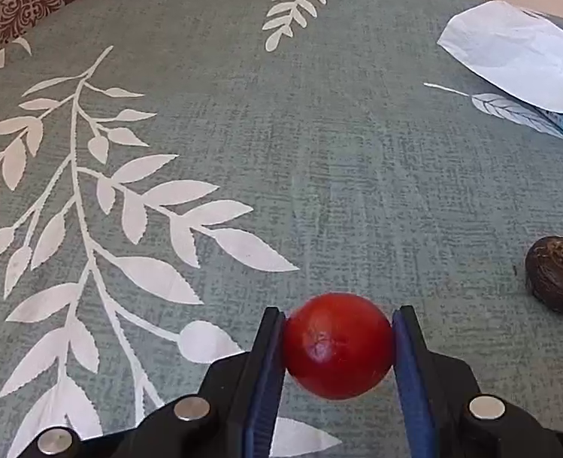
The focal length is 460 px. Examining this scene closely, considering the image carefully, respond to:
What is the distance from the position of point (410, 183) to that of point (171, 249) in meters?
0.129

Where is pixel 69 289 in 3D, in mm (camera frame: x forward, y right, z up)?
(187, -93, -27)

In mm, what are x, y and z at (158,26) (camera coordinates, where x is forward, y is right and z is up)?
(393, -119, 185)

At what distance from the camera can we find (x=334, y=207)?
229mm

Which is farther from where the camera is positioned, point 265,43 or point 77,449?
point 265,43

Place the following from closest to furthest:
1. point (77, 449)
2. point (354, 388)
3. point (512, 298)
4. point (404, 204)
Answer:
point (77, 449), point (354, 388), point (512, 298), point (404, 204)

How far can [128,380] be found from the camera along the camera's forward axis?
0.159 metres

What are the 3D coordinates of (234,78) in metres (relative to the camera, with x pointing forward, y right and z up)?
(0.322, -0.036, 0.108)

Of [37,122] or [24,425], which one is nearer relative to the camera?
[24,425]

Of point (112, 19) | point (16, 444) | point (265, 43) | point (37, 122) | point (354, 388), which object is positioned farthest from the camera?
point (112, 19)

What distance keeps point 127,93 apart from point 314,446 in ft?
0.845

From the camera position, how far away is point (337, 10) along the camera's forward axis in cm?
40.5

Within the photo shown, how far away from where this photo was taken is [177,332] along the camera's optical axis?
17.6 cm

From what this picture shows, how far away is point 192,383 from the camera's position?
0.160 meters

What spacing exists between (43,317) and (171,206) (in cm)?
8.5

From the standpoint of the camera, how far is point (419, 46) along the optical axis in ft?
1.223

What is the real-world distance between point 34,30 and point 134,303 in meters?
0.350

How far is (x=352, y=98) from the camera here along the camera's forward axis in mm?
303

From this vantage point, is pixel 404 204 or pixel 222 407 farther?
pixel 404 204

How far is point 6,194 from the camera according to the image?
0.733ft

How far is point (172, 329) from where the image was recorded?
17.6cm

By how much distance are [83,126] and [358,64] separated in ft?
0.695

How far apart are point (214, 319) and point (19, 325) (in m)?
0.086
